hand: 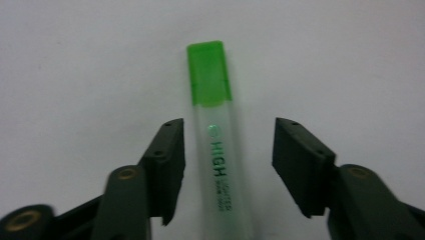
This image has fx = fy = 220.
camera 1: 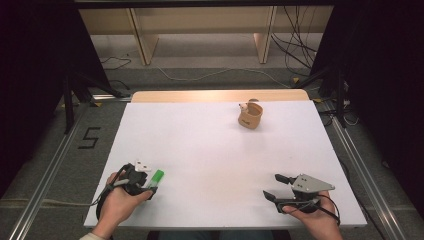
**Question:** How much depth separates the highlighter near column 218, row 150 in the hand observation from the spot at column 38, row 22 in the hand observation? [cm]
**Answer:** 3.4

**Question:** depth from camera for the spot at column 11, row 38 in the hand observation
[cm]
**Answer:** 16.3

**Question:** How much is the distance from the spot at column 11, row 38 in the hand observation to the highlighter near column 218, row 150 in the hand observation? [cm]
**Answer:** 17.7

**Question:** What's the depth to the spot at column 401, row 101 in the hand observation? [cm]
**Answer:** 13.7

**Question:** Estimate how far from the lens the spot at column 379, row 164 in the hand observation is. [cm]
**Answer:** 13.1

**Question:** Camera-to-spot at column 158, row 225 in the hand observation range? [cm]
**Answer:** 13.3

